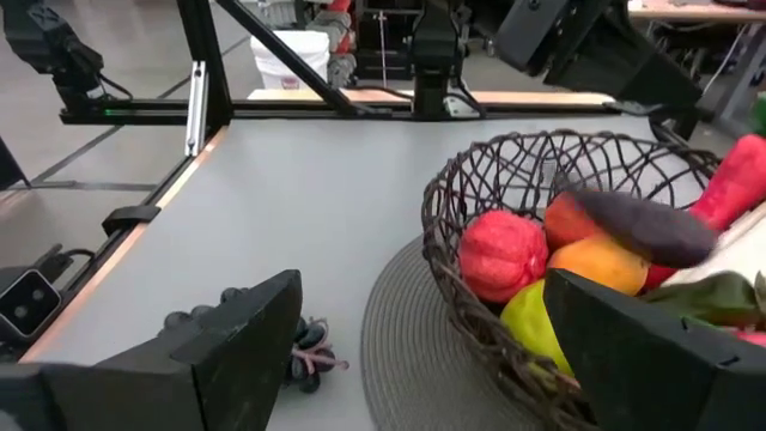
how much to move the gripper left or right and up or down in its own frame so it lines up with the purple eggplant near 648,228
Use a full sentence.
To line the gripper up with the purple eggplant near 648,228 in its own frame, it should move 17.7cm right and 4.8cm down.
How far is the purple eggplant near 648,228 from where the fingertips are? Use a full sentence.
Distance from the claw tips to the purple eggplant near 648,228 is estimated at 24.2cm.
